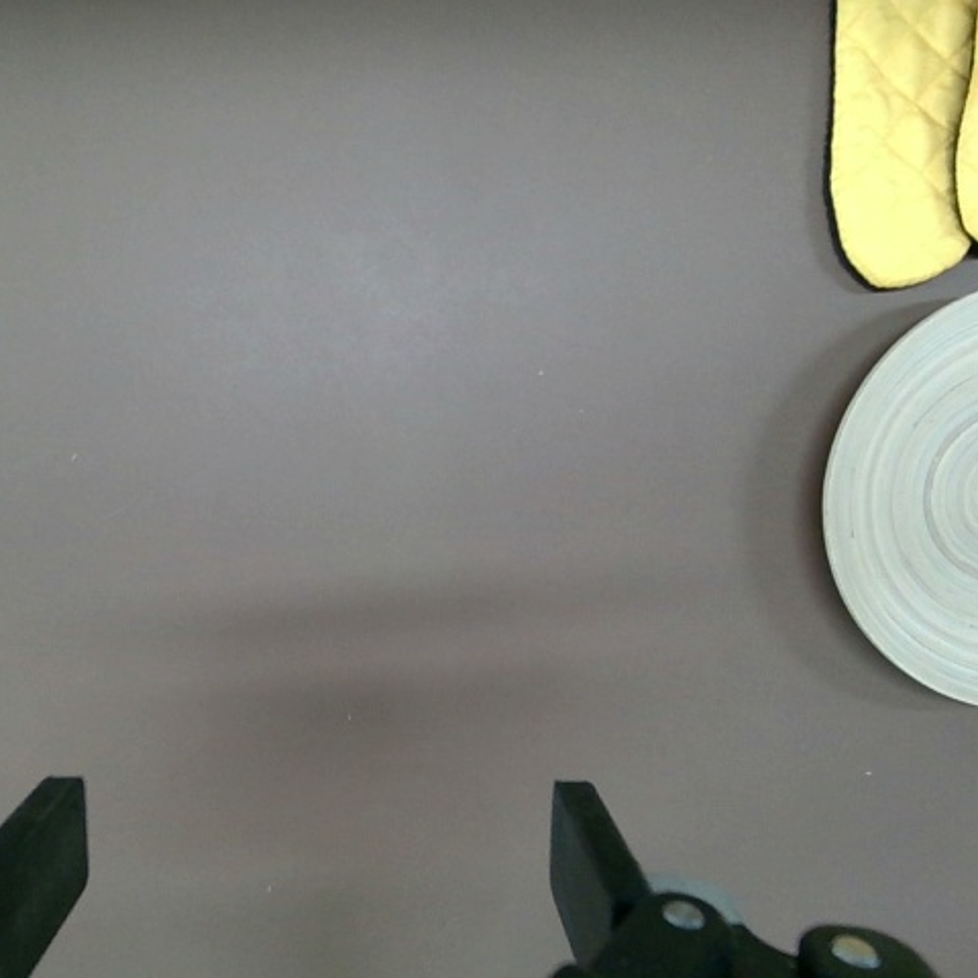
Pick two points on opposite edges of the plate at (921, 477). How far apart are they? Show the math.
Actual span ~ 24.4 cm
Opposite edges: (920, 322), (920, 681)
Apparent span = 681 - 322 = 359 px
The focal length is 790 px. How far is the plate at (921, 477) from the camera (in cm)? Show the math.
Distance = focal length * actual span / apparent span = 790 * 24.4 / 359 = 53.7 cm
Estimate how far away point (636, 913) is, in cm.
10.7
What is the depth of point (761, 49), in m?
0.533
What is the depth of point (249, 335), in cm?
55.8
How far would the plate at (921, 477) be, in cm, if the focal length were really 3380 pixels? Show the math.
Distance = focal length * actual span / apparent span = 3380 * 24.4 / 359 = 229.7 cm
